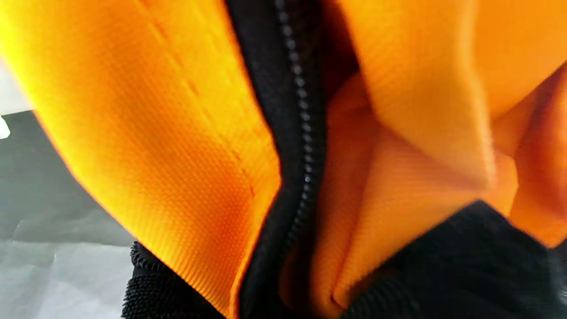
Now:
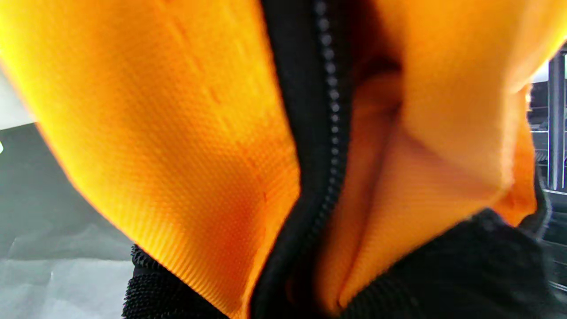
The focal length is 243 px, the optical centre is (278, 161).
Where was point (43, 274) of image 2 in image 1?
[46, 256]
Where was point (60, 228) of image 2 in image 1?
[63, 213]
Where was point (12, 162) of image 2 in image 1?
[15, 148]
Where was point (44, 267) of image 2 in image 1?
[47, 250]
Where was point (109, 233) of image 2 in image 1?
[110, 219]
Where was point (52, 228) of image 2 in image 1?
[56, 213]
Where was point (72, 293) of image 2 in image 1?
[75, 275]
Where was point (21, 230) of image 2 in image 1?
[25, 214]
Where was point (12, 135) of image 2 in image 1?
[16, 121]
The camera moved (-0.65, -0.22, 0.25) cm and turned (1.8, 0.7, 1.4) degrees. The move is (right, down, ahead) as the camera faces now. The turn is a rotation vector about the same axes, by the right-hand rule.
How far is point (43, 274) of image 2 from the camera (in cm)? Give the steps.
Match in image 1: (46, 256)
Lens distortion: small
Without the rotation = (46, 256) rotated by (-1.8, -0.7, -1.4) degrees = (40, 272)
Disparity in x = 40 − 43 = -3 px, too small to triangulate
Depth ≈ 42.0 cm
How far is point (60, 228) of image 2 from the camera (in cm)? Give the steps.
Match in image 1: (63, 213)
Lens distortion: small
Without the rotation = (63, 213) rotated by (-1.8, -0.7, -1.4) degrees = (57, 227)
Disparity in x = 57 − 60 = -3 px, too small to triangulate
Depth ≈ 44.2 cm
